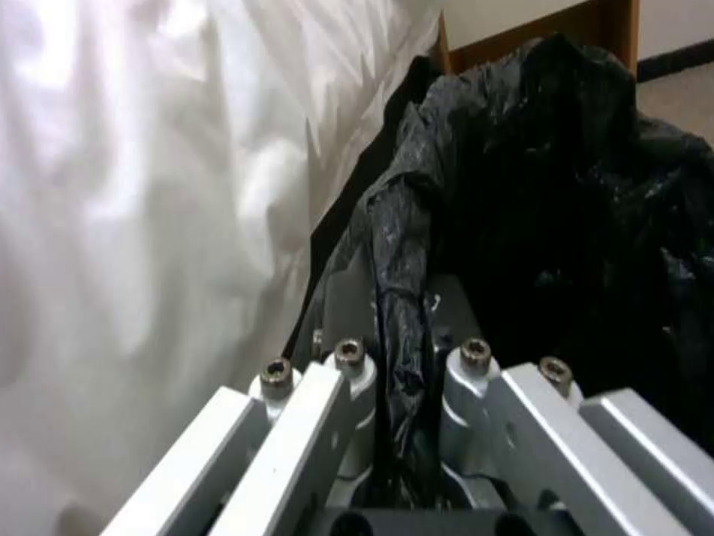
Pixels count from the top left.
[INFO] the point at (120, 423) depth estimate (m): 0.16
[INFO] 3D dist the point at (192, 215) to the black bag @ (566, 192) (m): 0.19
